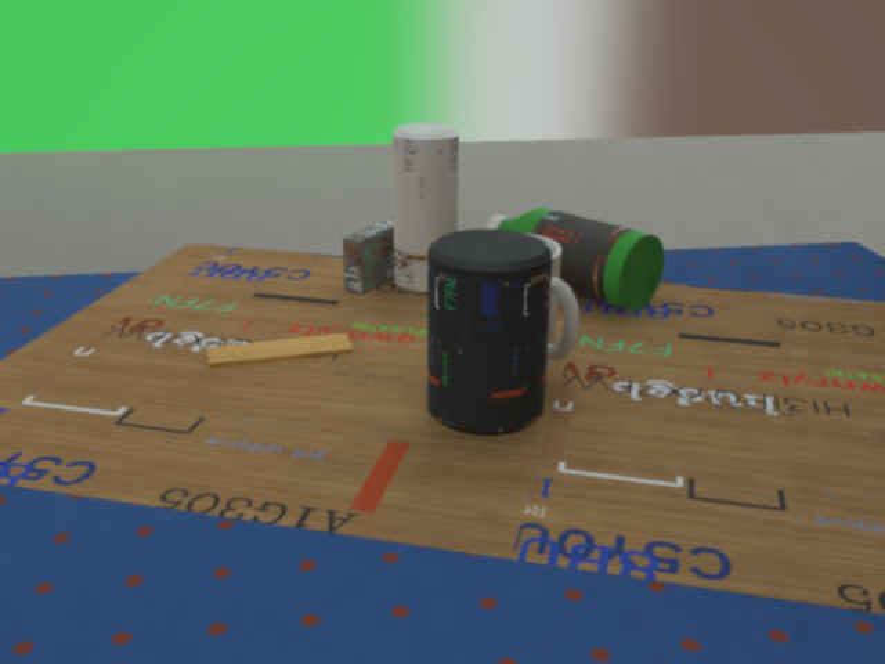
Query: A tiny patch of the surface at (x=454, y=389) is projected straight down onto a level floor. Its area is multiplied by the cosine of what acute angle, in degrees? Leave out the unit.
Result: 90
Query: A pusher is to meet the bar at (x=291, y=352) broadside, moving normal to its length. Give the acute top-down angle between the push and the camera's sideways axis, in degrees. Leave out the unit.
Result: 74
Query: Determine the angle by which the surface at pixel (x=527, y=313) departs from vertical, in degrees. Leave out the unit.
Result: 0
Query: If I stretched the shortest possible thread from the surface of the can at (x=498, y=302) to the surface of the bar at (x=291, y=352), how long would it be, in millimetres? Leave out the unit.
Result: 89
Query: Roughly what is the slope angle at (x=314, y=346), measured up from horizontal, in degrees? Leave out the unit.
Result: 2
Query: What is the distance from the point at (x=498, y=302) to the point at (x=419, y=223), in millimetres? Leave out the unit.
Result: 248
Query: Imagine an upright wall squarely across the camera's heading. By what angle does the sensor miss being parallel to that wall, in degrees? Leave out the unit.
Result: 23
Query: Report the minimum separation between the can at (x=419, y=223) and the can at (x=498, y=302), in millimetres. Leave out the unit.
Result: 171
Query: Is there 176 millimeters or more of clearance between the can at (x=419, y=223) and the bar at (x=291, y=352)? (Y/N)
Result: N
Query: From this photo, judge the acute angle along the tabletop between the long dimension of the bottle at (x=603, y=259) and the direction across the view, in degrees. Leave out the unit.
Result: 45
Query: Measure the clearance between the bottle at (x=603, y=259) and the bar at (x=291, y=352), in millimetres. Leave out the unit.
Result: 178
